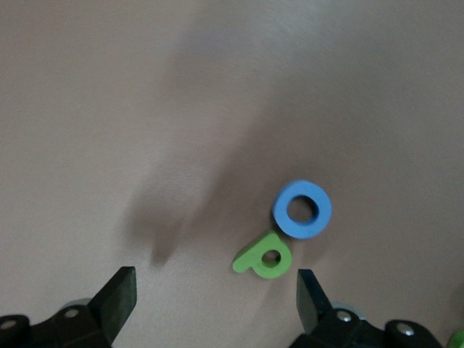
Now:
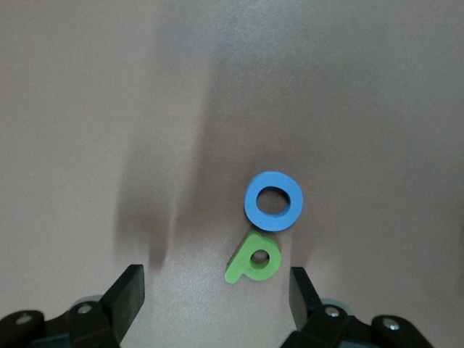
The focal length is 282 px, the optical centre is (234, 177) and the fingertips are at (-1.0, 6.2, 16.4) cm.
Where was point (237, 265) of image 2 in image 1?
[247, 258]
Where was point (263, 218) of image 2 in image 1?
[288, 222]
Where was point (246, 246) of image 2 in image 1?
[261, 243]
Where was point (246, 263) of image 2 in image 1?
[257, 259]
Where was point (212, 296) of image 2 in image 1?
[216, 281]
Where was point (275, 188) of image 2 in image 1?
[306, 198]
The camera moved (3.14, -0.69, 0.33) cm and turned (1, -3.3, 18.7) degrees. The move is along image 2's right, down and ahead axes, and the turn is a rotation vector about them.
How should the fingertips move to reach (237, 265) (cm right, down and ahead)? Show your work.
Match in image 1: (247, 258)
Lens distortion: small
Without the rotation = (247, 258) rotated by (-1, 3.3, -18.7) degrees = (290, 253)
Disparity in x = 290 - 237 = 53 px
Pixels from centre = 290 - 234 = 56 px
Depth = (focal length * move right - pixels from centre * move ahead) / disparity = (282 * 3.14 - 56 * 0.33) / 53 = (885.48 - 18.48) / 53 = 867 / 53 = 16.4 cm
Right of the camera = (x - centre x) * depth / focal length = (237 - 234) * 16.4 / 282 = 0.2 cm
Down from the camera = (y - centre y) * depth / focal length = (265 - 177) * 16.4 / 282 = 5.1 cm
Offset = (right, down, depth) - fingertips = (0.2, 5.1, 16.4) - (-1.0, 6.2, 16.4) = (1.2, -1.1, 0.0) cm
Between the fingers? maybe
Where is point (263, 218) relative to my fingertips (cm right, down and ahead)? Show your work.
Match in image 1: (288, 222)
Lens distortion: small
Without the rotation = (288, 222) rotated by (-1, 3.3, -18.7) degrees = (318, 205)
Disparity in x = 318 - 263 = 55 px
Pixels from centre = 318 - 234 = 84 px
Depth = (focal length * move right - pixels from centre * move ahead) / disparity = (282 * 3.14 - 84 * 0.33) / 55 = (885.48 - 27.72) / 55 = 857.76 / 55 = 15.6 cm
Right of the camera = (x - centre x) * depth / focal length = (263 - 234) * 15.6 / 282 = 1.6 cm
Down from the camera = (y - centre y) * depth / focal length = (218 - 177) * 15.6 / 282 = 2.3 cm
Offset = (right, down, depth) - fingertips = (1.6, 2.3, 15.6) - (-1.0, 6.2, 16.4) = (2.6, -3.9, -0.8) cm
Between the fingers? no
